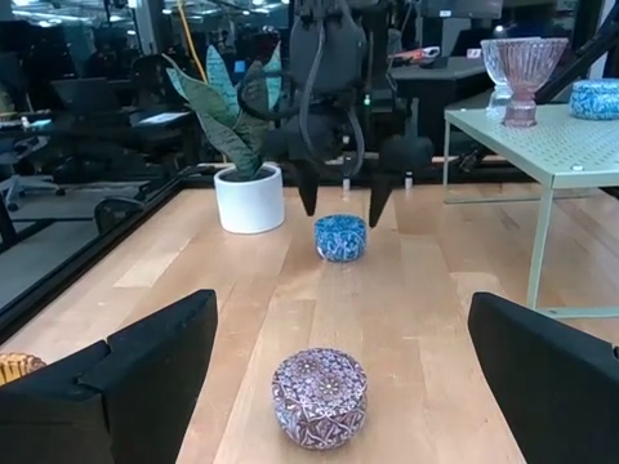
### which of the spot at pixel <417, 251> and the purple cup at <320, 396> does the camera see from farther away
The spot at pixel <417, 251>.

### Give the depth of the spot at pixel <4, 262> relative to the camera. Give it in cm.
243.4 centimeters.

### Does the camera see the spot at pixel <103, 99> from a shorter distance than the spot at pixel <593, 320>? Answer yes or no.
No.

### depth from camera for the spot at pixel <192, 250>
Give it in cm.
54.7 centimeters.

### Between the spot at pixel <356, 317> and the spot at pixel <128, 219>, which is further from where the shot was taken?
The spot at pixel <128, 219>.

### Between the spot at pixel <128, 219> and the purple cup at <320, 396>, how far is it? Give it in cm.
47.3 centimeters.

